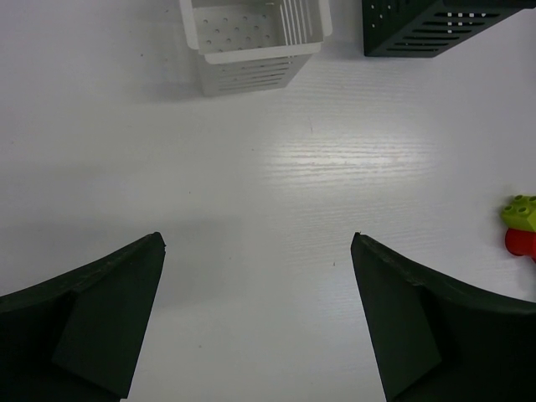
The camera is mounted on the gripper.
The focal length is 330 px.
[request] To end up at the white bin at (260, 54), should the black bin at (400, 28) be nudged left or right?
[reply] Left
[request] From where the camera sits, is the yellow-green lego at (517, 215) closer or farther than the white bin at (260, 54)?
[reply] Farther
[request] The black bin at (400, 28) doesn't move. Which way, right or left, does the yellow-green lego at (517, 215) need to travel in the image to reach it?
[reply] Left
